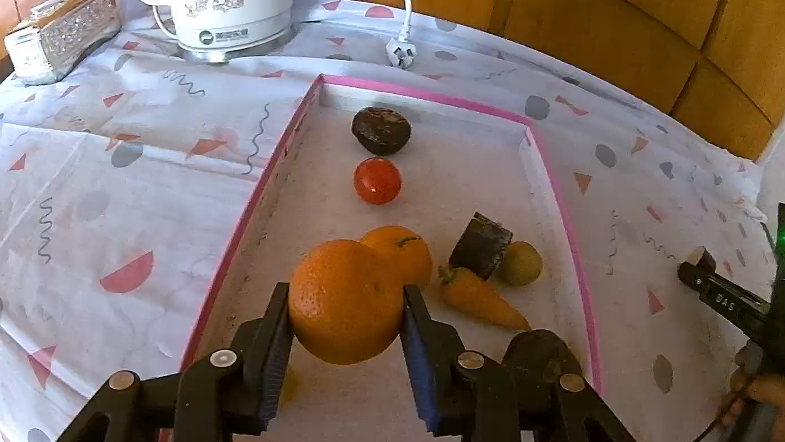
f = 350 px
- If the tomato at (x=377, y=178) and the orange at (x=346, y=297) were towed in a line straight toward the camera, would the tomato at (x=377, y=178) be in front?
- No
- To find the tissue box at (x=83, y=10) in a copy of this photo rotated 180 degrees, should you look on the left or right?
- Right
